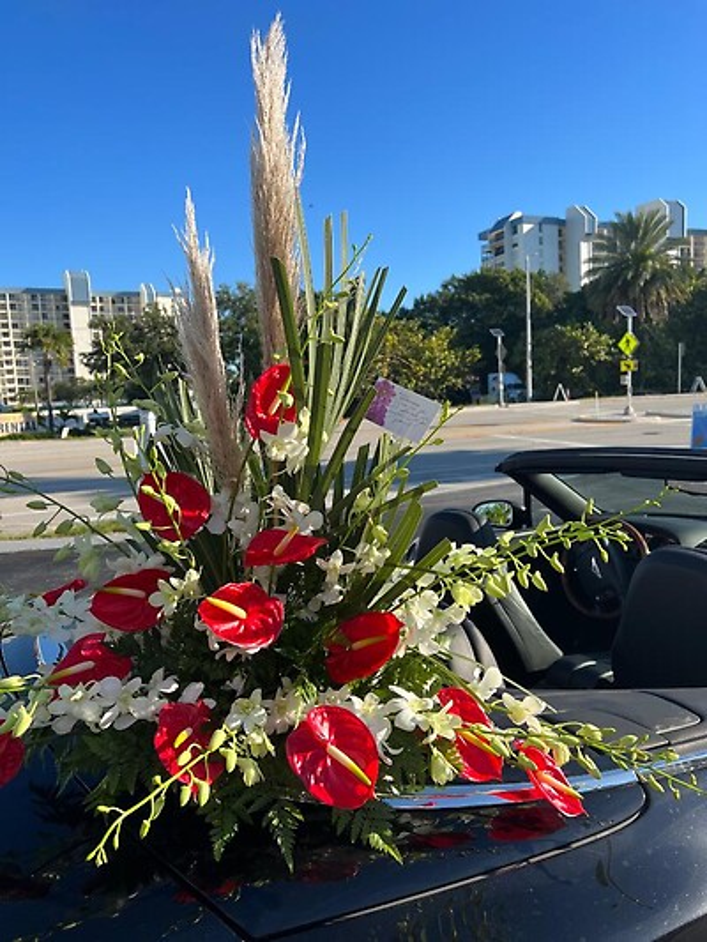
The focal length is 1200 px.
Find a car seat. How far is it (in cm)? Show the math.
Pixel: (494, 614)
Edges: (437, 511), (538, 674)
Span in pixels = √((538 - 437)² + (674 - 511)²) = 192 px
Actual span ≈ 65.0 cm
Depth = focal length × actual span / span in pixels = 1200 × 65.0 / 192 = 406.2 cm
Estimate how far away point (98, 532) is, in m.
3.664
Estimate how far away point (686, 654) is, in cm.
386.2
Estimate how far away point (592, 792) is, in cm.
366.2
